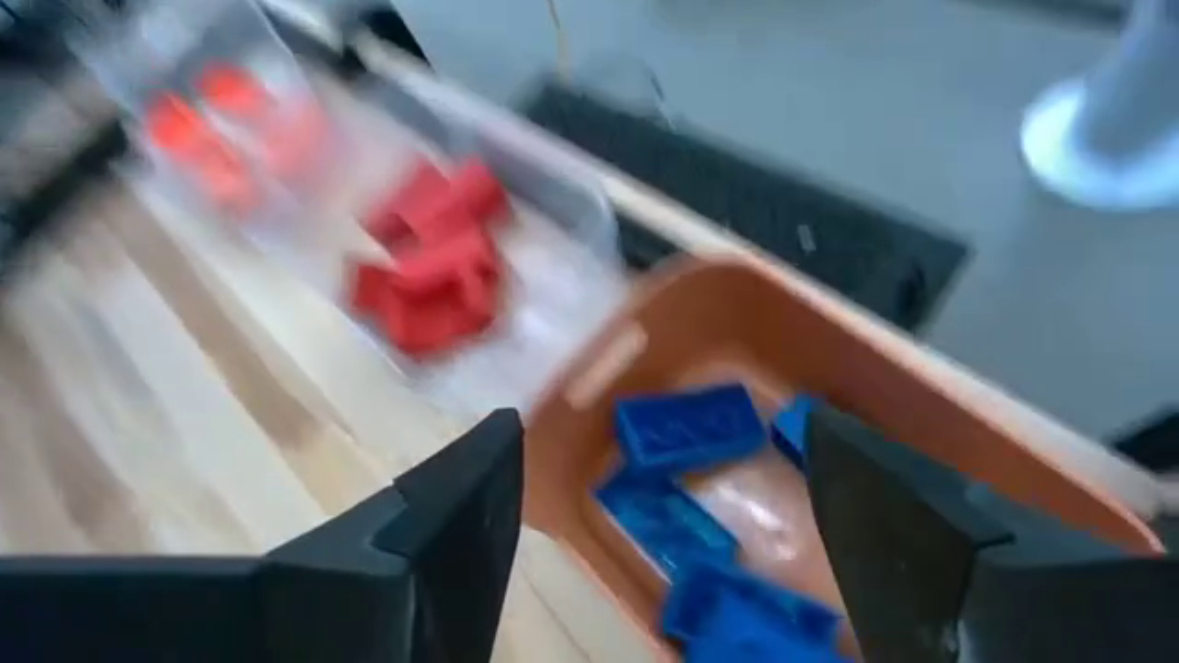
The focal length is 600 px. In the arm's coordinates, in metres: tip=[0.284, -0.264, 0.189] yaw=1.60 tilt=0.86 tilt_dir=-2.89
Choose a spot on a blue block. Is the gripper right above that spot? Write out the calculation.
Blue block: pixel (689, 430)
Where the gripper would land: (721, 551)
Offset right in the picture ≈ -0.009 m
Offset up in the picture ≈ 0.051 m
Picture right, in the arm's axes = (cos(yaw), sin(yaw)) = (cos(1.60), sin(1.60)) = (-0.029, 1.000)
Picture up, in the arm's axes = (-sin(yaw), cos(yaw)) = (-1.000, -0.029)
Move = offset right · picture right + offset up · picture up = -0.009 · (-0.029, 1.000) + 0.051 · (-1.000, -0.029) = (-0.051, -0.010) m
New position = tip + move = (0.284, -0.264) + (-0.051, -0.010) = (0.233, -0.274) m
Distance to move = √((-0.051)² + (-0.010)²) = 0.052 m
Lined up (within 0.02 m)? 0.052 ≥ 0.02, so no
